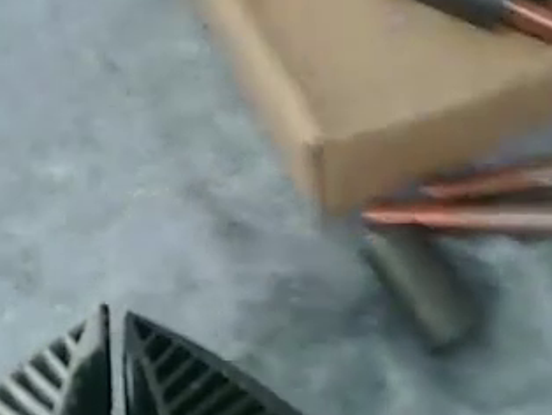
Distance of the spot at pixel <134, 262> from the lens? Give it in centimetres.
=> 21.6 cm from the camera.
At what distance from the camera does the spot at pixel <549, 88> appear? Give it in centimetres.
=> Depth: 20.6 cm.
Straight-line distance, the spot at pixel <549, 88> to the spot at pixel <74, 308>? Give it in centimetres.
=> Just about 13.5 cm.
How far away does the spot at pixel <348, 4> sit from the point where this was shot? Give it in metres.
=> Somewhere near 0.250 m.
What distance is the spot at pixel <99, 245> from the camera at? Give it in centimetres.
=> I'd estimate 22.0 cm.
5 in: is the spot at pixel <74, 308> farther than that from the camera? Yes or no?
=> yes
